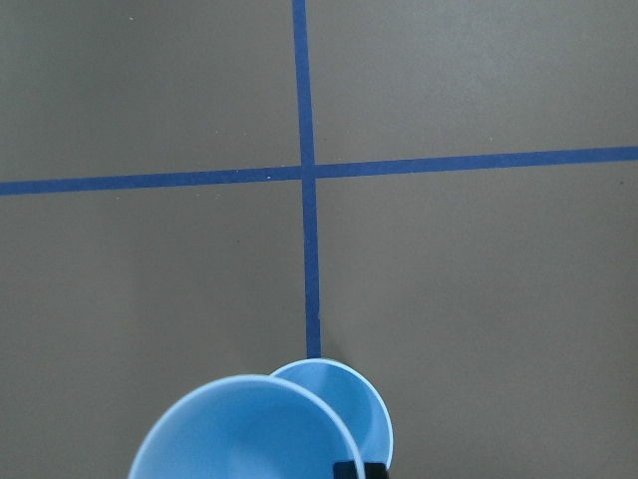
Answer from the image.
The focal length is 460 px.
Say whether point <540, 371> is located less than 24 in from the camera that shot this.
yep

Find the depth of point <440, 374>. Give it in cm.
Looks like 30.1 cm.

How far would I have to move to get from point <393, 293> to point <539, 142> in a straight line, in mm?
About 145 mm apart.

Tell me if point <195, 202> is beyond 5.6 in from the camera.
yep

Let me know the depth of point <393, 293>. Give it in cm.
Roughly 30.8 cm.

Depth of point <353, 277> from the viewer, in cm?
Around 31.1 cm.

